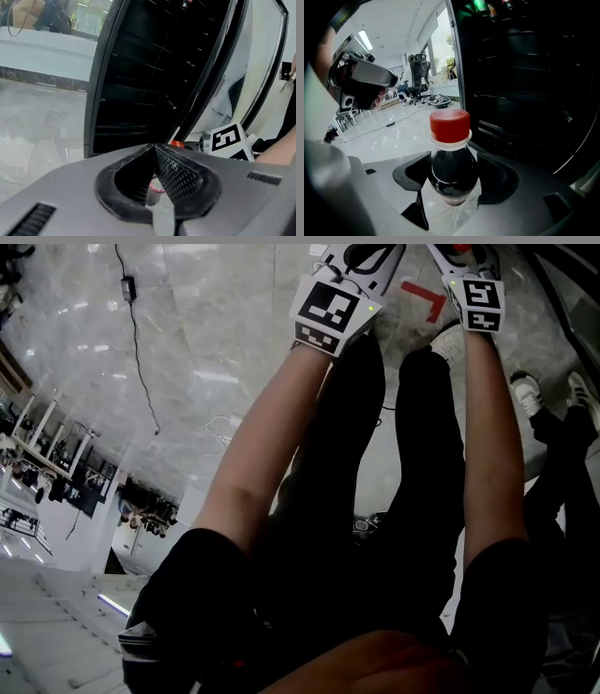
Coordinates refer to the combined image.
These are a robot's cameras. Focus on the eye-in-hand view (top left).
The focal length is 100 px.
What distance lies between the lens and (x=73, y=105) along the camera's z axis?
681 millimetres

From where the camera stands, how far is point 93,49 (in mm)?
580

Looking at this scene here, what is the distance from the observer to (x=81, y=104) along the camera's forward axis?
71.3 centimetres

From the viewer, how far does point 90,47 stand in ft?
1.86

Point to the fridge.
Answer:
[153,58]

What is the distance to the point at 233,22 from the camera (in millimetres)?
209

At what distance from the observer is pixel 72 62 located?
1.901 feet

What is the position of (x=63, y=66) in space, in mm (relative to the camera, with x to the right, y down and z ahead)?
(-613, -335, 570)

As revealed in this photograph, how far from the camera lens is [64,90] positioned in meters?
0.68

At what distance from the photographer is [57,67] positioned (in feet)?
1.82

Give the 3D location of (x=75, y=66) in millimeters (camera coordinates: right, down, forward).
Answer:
(-528, -345, 607)
